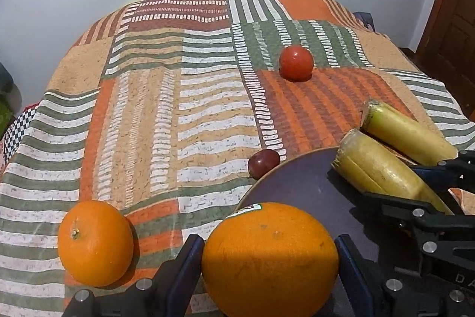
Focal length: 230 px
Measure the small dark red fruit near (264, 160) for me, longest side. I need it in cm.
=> 2.7 cm.
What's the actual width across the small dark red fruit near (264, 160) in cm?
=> 1.8 cm.
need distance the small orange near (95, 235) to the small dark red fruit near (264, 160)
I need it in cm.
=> 13.5 cm.
